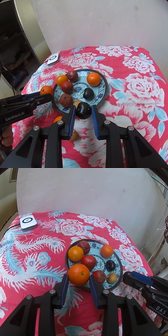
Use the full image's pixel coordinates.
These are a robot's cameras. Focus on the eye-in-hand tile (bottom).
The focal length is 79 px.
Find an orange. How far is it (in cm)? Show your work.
Location: (78, 274)
Opposite edges: (78, 263), (78, 286)
Span in pixels = 286 − 263 = 23 px
Physical span ≈ 3.3 cm
Distance from the camera = focal length × physical span ÷ span in pixels = 79 × 3.3 ÷ 23 = 11.3 cm
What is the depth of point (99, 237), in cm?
27.2
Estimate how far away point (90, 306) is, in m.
0.129
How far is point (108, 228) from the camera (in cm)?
34.7
